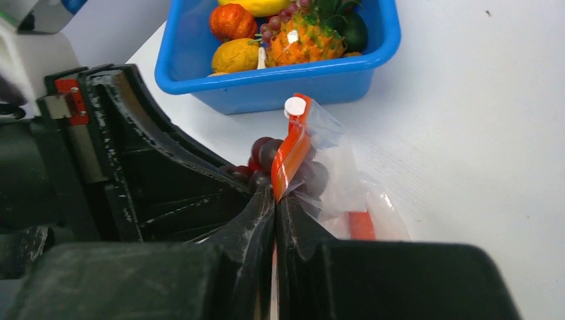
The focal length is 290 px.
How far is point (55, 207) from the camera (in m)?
0.138
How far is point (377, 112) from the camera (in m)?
0.415
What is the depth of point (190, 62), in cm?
43.1
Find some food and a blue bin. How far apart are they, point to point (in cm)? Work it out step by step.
Food: pixel (236, 56), depth ≈ 44.7 cm
Blue bin: pixel (187, 33), depth ≈ 43.5 cm
Offset in the image plane ≈ 7.9 cm
Depth offset = 44.7 − 43.5 = 1.2 cm
Straight-line distance = √(offset in the image plane² + depth offset²) = √(7.9² + 1.2²) = 8.0 cm
